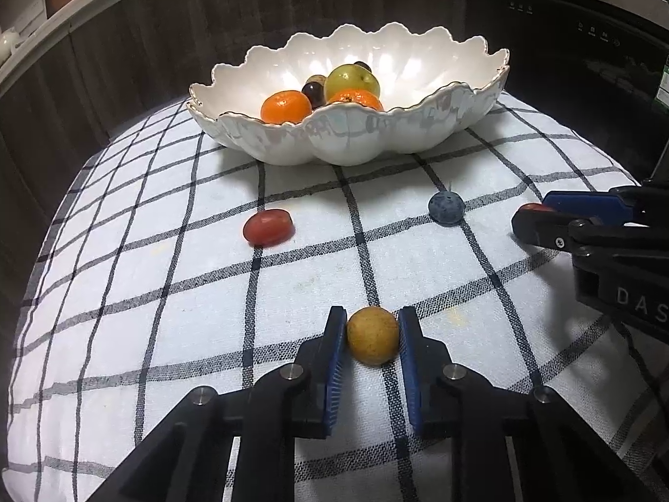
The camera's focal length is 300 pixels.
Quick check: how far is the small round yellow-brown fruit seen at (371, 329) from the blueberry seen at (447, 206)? Best guess: 87 millimeters.
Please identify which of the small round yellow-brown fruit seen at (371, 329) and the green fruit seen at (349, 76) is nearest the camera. the small round yellow-brown fruit
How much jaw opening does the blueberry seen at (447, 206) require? Around 21 millimeters across.
